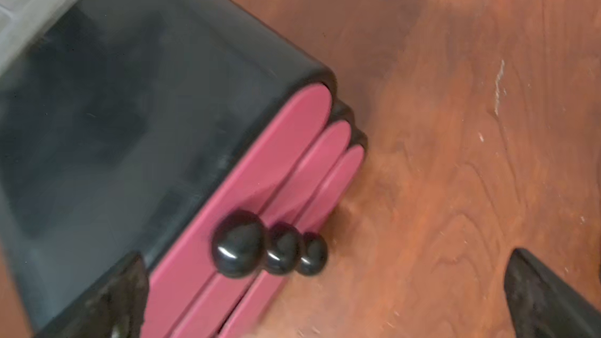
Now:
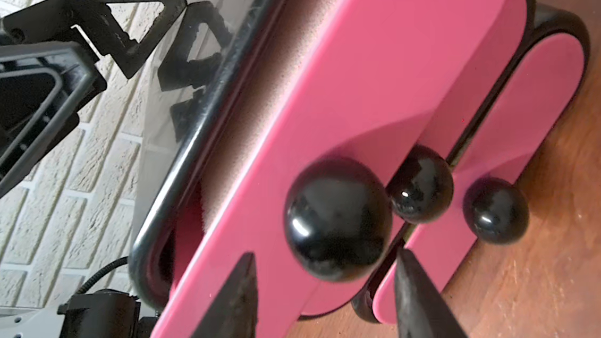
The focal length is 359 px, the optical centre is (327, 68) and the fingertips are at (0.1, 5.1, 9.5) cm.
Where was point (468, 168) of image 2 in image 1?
[301, 225]
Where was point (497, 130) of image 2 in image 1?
[319, 202]
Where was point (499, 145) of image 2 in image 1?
[317, 210]
